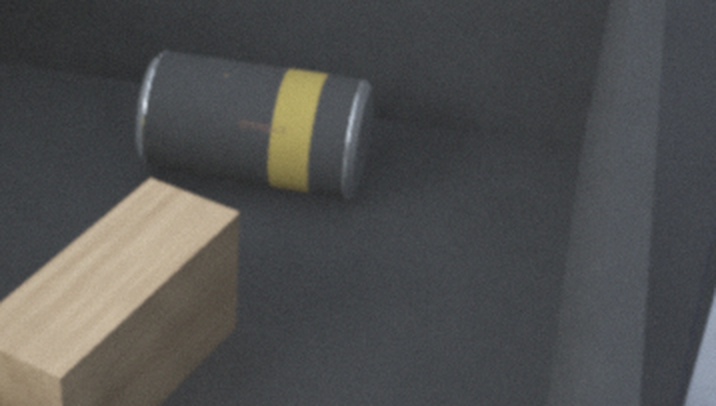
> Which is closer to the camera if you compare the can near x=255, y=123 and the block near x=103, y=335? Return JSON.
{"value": "block"}
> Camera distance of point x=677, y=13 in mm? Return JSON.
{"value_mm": 1069}
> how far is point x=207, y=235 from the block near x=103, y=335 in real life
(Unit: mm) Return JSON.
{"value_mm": 85}
